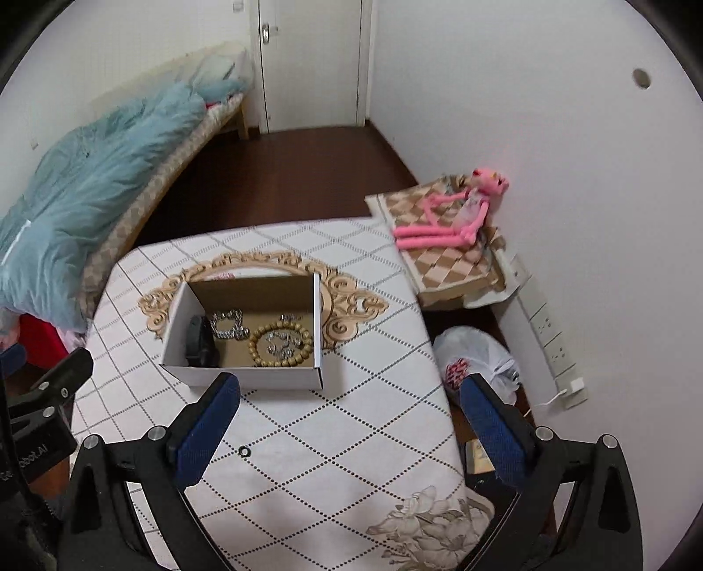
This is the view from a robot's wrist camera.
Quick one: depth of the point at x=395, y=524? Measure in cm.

About 21.1 cm

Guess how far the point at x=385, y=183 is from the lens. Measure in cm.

About 144.5 cm

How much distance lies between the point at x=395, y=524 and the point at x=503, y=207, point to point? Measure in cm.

About 81.1 cm

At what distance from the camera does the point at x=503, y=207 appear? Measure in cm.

About 68.3 cm

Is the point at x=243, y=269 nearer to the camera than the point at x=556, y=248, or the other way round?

The point at x=243, y=269

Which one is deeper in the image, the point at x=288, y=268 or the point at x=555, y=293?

The point at x=555, y=293

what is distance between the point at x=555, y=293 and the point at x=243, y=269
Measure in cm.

About 68.9 cm

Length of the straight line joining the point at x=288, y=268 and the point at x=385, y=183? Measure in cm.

About 123.2 cm

